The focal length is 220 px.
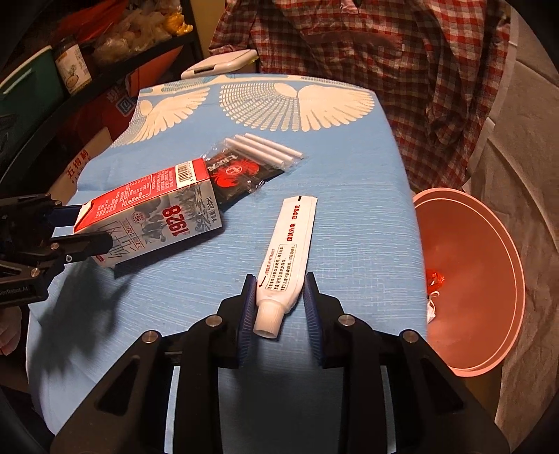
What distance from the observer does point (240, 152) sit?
23.0 cm

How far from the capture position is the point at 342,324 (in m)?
0.076

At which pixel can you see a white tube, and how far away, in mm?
[289, 241], 145 mm

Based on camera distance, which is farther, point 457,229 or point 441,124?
point 441,124

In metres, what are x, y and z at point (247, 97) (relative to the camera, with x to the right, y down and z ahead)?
(-0.054, -0.222, 0.310)

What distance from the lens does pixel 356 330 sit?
7.1 cm

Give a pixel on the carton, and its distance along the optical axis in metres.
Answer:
(157, 216), 0.136 metres

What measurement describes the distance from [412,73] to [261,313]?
1.903ft

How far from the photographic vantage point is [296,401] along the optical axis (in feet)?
0.316

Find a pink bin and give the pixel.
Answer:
[471,278]

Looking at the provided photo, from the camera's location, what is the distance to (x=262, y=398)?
10.0 cm

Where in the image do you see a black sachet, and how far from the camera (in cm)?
(234,170), 21.1 cm

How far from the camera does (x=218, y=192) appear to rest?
0.640 feet

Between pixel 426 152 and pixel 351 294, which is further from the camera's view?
pixel 426 152

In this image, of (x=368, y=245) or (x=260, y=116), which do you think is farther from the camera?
(x=260, y=116)

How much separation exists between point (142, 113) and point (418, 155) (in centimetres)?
71.6

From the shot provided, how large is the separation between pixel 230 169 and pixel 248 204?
0.053 m

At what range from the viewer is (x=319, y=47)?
456 millimetres

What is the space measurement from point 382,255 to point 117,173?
338 mm

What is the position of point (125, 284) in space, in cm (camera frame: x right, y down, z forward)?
(-13.7, 4.9, 15.1)

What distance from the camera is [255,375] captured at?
0.109 metres
